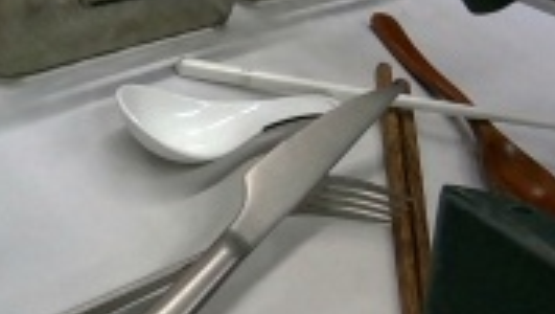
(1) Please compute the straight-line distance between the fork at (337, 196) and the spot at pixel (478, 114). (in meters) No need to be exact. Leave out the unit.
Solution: 0.12
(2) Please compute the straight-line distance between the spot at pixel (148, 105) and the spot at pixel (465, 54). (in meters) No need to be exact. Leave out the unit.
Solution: 0.26
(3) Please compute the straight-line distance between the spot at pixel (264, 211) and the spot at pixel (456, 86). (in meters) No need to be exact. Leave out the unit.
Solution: 0.22
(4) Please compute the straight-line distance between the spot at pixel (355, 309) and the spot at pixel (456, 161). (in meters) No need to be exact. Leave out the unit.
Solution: 0.13
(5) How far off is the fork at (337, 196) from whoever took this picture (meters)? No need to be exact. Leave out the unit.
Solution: 0.29
